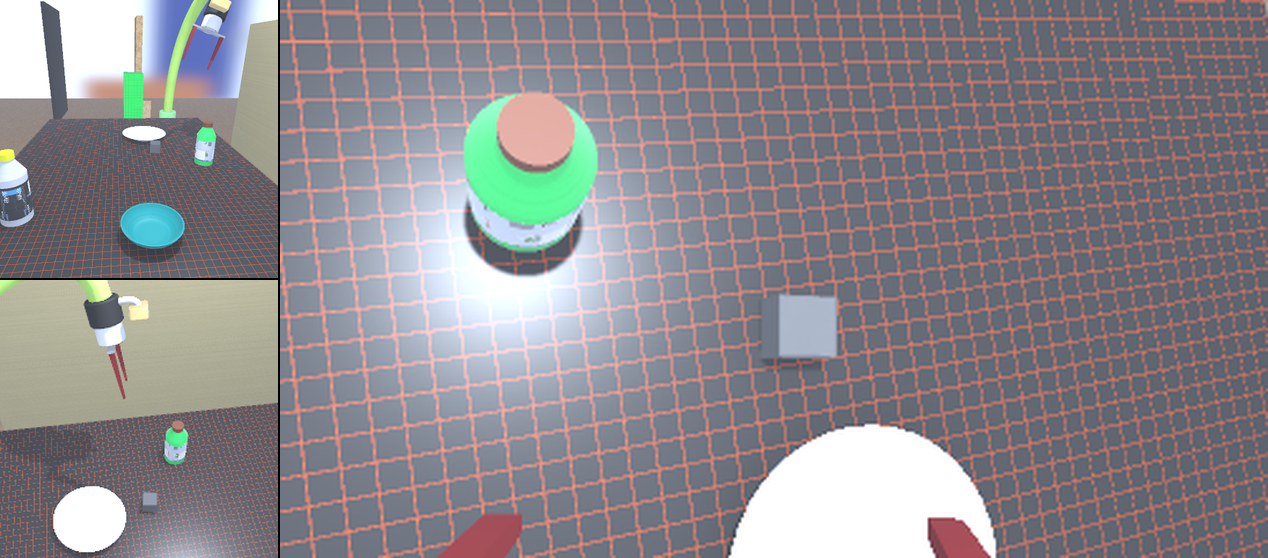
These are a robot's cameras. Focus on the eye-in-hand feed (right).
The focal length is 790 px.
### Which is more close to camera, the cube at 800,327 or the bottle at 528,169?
The bottle.

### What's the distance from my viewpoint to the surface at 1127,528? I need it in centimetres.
54.9 cm.

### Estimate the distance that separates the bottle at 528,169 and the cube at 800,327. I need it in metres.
0.185 m.

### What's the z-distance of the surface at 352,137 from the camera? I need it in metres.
0.415 m.

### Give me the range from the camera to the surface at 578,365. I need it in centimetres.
43.9 cm.

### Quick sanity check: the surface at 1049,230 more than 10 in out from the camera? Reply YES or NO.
YES.

